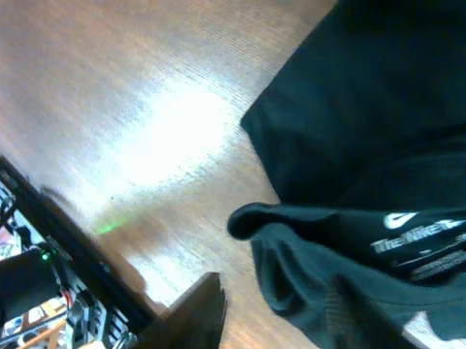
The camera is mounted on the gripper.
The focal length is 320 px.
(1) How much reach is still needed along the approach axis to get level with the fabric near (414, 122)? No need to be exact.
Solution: 7 cm along the approach axis.
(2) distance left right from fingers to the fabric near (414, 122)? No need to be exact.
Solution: Best guess: 7 cm right.
